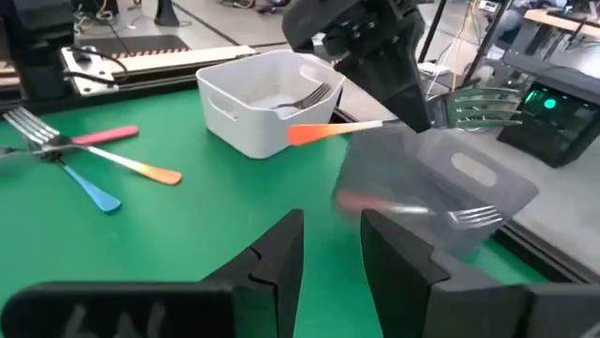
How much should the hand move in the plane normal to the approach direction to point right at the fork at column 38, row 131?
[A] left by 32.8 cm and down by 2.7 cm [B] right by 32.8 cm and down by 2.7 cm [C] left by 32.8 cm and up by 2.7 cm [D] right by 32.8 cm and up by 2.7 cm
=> [A]
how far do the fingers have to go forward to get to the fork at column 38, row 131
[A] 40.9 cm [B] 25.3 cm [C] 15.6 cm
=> [B]
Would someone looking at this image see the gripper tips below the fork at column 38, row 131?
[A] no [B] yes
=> [B]
